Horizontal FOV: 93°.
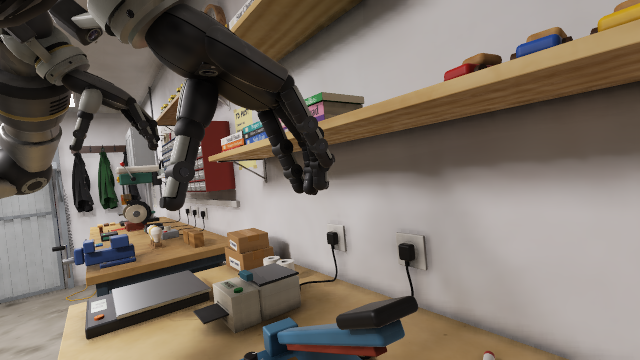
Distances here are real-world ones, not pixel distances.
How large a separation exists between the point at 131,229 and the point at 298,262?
6.386 ft

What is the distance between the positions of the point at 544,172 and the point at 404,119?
0.25 meters

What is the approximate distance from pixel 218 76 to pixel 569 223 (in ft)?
1.91

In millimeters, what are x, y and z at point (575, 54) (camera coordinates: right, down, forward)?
(246, -121, 293)

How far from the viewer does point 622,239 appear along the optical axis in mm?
454

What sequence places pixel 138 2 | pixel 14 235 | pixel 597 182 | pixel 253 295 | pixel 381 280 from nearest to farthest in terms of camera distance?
pixel 138 2 → pixel 597 182 → pixel 253 295 → pixel 381 280 → pixel 14 235

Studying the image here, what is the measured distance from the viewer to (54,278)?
3958 mm

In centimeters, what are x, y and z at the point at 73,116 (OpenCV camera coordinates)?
(-335.9, -86.5, 415.0)

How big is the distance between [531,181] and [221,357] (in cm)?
68.3

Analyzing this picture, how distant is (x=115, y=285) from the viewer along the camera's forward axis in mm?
1305

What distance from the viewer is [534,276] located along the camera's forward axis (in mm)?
551

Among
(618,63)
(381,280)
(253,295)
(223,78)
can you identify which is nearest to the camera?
(223,78)

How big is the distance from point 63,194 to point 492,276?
506.1 cm

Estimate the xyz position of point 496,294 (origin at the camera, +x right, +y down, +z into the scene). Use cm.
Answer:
(35.2, 22.8, 60.8)

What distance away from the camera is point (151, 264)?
4.510 ft

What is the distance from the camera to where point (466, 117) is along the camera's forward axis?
622 millimetres

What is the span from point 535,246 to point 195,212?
87.04 inches

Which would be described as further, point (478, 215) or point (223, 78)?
point (478, 215)

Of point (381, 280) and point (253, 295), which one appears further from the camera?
point (381, 280)

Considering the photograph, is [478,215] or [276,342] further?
[478,215]

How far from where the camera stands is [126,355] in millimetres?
661

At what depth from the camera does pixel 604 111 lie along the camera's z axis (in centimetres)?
45.7

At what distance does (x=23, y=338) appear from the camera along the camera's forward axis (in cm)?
269.5
